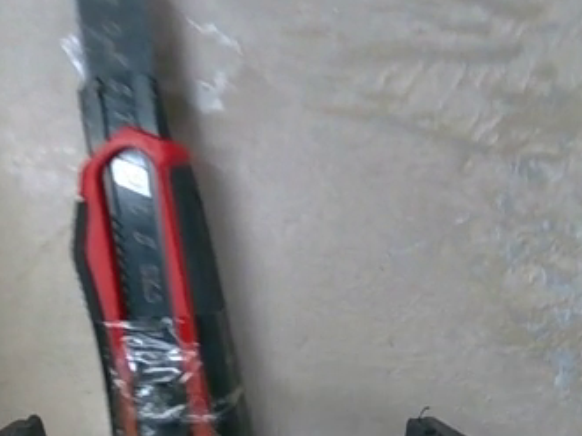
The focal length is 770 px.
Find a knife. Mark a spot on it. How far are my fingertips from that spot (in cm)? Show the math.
Where the fingertips would meet: pixel (226, 416), depth ≈ 14.8 cm
Knife: pixel (166, 429), depth ≈ 17.9 cm
Forward = object depth - fingertip depth = 17.9 - 14.8 = 3.1 cm
Right of the fingertips ≈ -1.4 cm
Down from the fingertips ≈ 0.9 cm
Distance = √(forward² + right² + down²) = √(3.1² + (-1.4)² + 0.9²) = 3.5 cm
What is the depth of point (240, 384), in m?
0.184
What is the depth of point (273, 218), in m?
0.185
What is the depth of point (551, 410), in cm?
17.3
